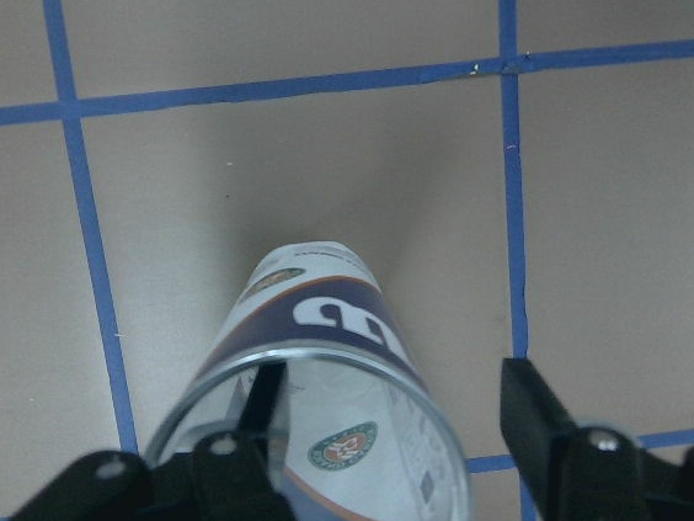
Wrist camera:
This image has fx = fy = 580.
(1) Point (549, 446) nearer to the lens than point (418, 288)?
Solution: Yes
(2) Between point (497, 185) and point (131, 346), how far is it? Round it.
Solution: 0.23 m
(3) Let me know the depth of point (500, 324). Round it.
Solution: 0.34 m
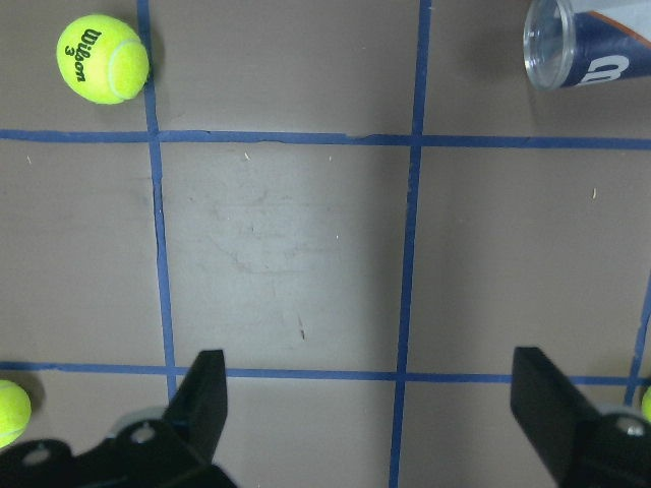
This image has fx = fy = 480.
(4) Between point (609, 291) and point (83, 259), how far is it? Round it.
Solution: 0.52 m
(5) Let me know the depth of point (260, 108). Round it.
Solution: 0.43 m
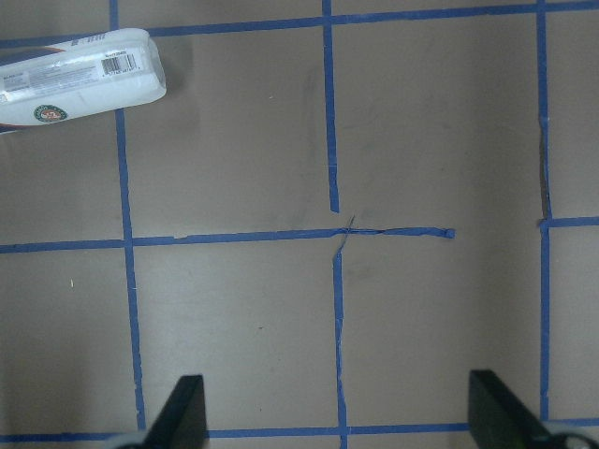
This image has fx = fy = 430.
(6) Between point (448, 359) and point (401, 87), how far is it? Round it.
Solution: 0.32 m
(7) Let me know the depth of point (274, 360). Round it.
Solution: 0.52 m
